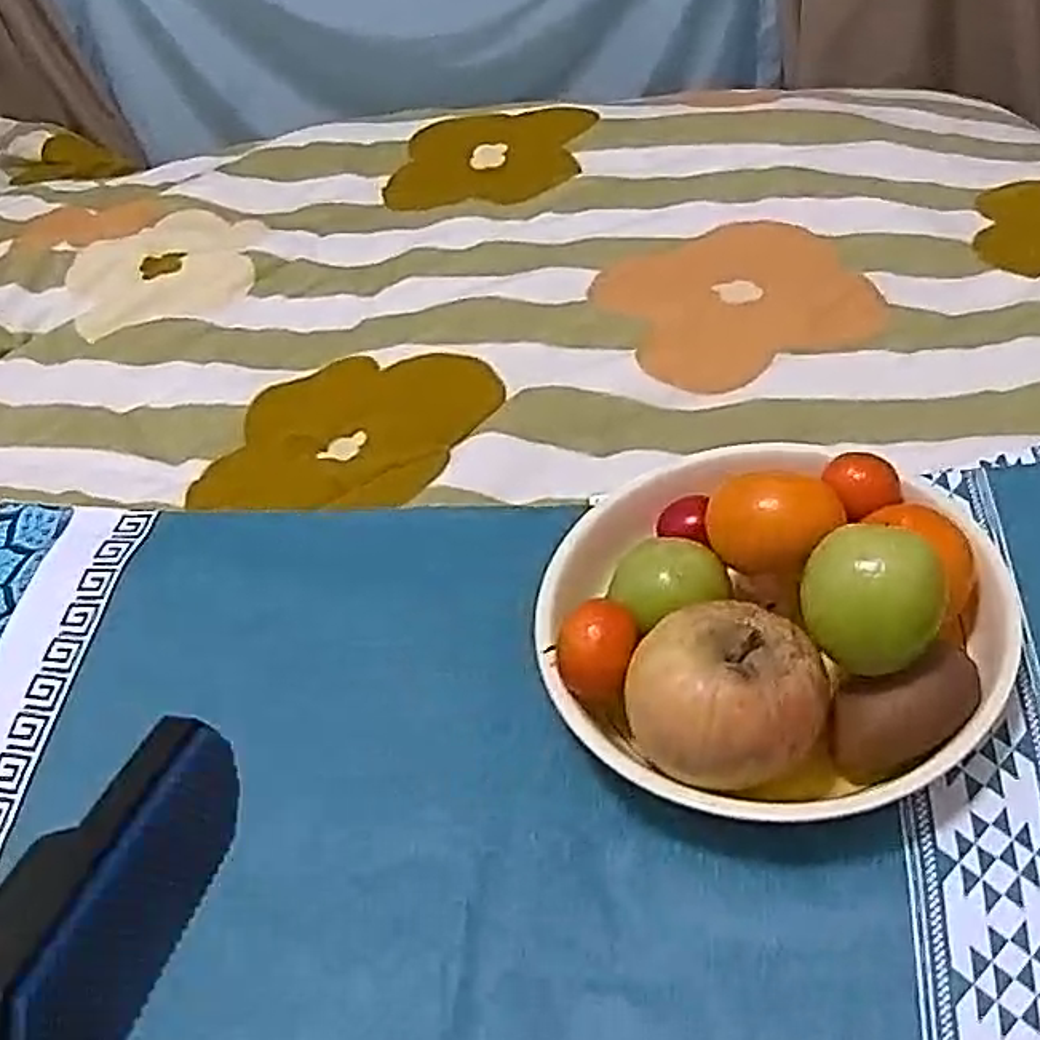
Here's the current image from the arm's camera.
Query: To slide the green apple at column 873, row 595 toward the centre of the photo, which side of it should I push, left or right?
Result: right
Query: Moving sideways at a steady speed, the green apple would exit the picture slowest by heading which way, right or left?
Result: left
